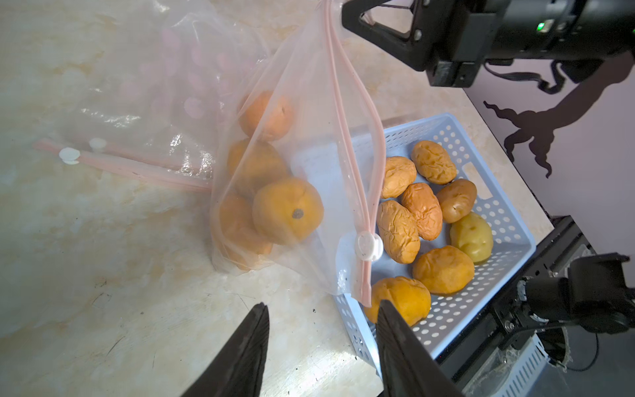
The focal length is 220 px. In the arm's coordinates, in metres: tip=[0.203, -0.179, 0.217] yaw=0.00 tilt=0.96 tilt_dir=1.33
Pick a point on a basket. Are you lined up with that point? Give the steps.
Basket: pixel (453, 312)
Spot straight below the gripper: (266, 310)
Gap right in the image ≈ 0.224 m
Gap up in the image ≈ -0.004 m
Image right, in the arm's axes = (cos(yaw), sin(yaw)) = (cos(0.00), sin(0.00)) = (1.000, 0.000)
Image up, in the arm's axes = (-sin(yaw), cos(yaw)) = (0.000, 1.000)
Move = gap right × image right + gap up × image up = 0.224 × (1.000, 0.000) + (-0.004) × (0.000, 1.000) = (0.224, -0.004) m
Goal = tip + move = (0.203, -0.179) + (0.224, -0.004) = (0.427, -0.183) m
Distance to move = √(0.224² + (-0.004)²) = 0.224 m
Lined up (within 0.02 m)? 0.224 ≥ 0.02, so no
